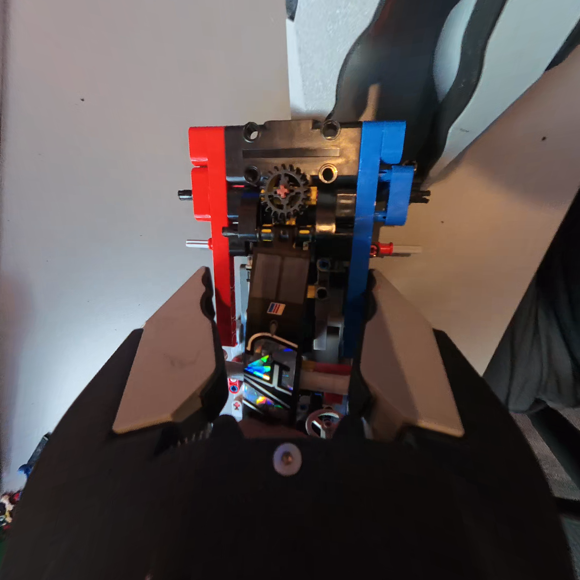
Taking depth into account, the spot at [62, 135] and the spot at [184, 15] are 4 inches apart.
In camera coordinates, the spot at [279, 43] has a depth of 5 inches.
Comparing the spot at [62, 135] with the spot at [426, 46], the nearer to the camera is the spot at [426, 46].
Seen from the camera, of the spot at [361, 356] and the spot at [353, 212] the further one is the spot at [353, 212].
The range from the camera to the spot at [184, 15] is 5 inches.
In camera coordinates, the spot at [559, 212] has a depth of 5 inches.
